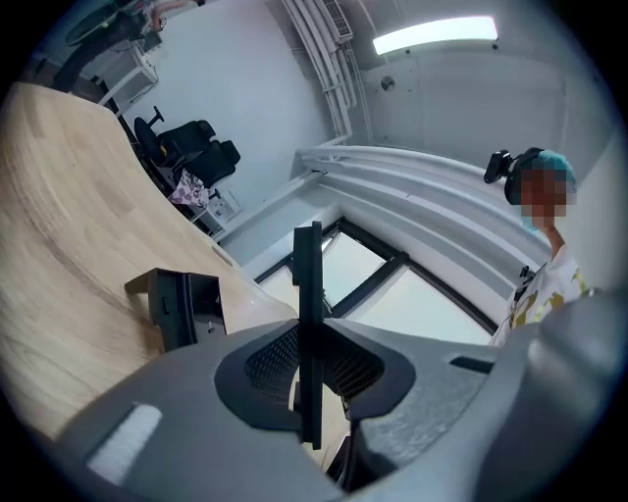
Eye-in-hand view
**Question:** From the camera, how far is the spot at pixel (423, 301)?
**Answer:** approximately 1.03 m

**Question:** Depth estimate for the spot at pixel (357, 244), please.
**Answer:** approximately 1.72 m

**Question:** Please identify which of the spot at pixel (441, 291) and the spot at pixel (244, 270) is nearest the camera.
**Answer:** the spot at pixel (441, 291)

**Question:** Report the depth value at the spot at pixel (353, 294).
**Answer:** approximately 1.18 m

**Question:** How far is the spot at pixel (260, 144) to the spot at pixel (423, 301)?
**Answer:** approximately 2.72 m

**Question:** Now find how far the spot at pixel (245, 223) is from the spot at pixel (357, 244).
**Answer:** approximately 1.55 m

